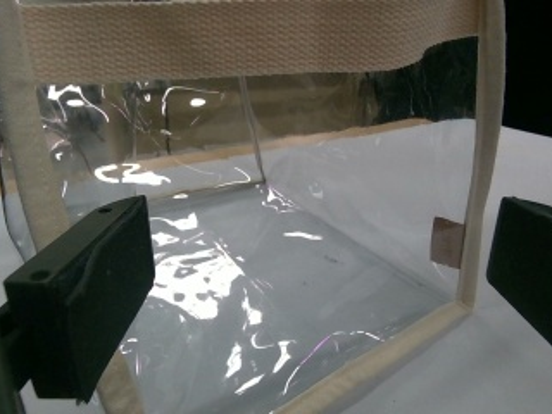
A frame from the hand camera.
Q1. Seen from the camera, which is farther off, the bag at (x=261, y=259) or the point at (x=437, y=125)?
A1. The bag at (x=261, y=259).

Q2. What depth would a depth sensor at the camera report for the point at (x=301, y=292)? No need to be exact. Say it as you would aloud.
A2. Ten inches.

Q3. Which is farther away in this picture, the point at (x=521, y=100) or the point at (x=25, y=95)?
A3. The point at (x=521, y=100).

